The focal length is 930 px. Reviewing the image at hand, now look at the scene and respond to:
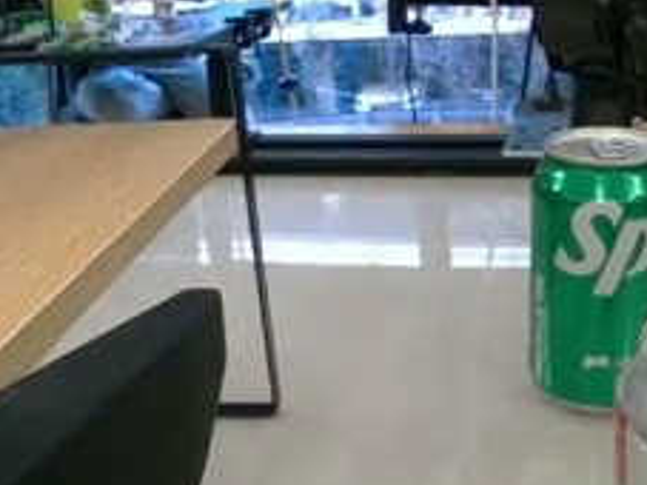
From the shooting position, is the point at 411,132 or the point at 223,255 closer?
the point at 223,255

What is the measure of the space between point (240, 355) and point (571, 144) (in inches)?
8.48

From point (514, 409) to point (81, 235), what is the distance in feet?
0.792

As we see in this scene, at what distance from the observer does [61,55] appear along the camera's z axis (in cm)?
209.6

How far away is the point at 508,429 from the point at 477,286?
153 mm

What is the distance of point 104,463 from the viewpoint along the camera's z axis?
79 millimetres

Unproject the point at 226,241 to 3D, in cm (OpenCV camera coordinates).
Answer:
(-6.8, -0.2, 66.7)

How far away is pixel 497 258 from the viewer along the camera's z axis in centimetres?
59.5

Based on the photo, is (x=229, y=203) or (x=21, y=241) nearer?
(x=21, y=241)

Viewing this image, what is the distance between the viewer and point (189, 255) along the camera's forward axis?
2.136ft

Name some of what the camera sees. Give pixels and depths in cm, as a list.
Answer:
- green can (605,266): 38.5 cm

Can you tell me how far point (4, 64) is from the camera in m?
2.129

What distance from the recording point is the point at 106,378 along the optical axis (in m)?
0.082

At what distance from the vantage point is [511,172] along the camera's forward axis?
2.455 feet

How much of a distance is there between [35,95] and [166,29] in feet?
3.923

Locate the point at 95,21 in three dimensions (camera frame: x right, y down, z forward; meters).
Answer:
(-0.574, -0.561, 2.351)

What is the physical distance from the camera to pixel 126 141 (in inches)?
14.48

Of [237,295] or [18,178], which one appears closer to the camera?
[18,178]
